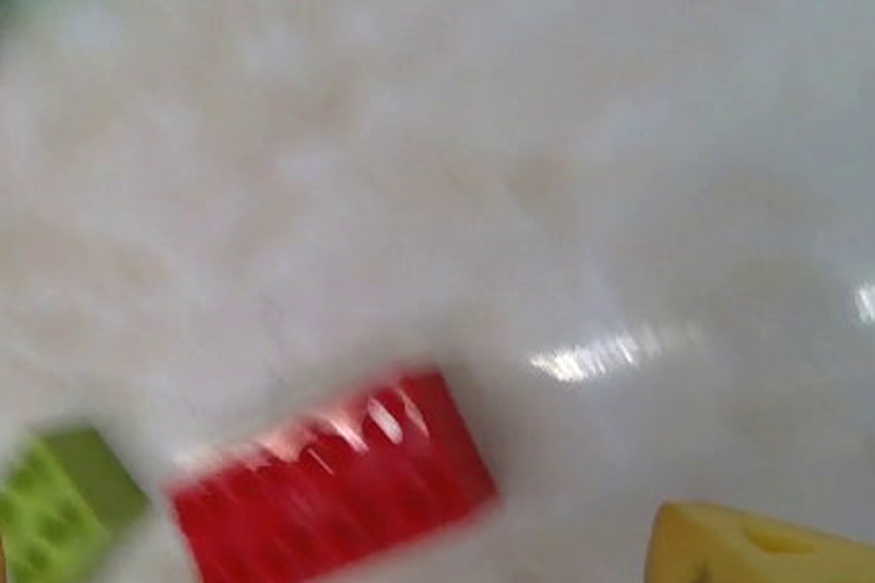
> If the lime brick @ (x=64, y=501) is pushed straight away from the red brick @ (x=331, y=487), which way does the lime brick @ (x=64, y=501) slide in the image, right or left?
Left
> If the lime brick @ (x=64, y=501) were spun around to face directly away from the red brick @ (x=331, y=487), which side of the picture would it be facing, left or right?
Left
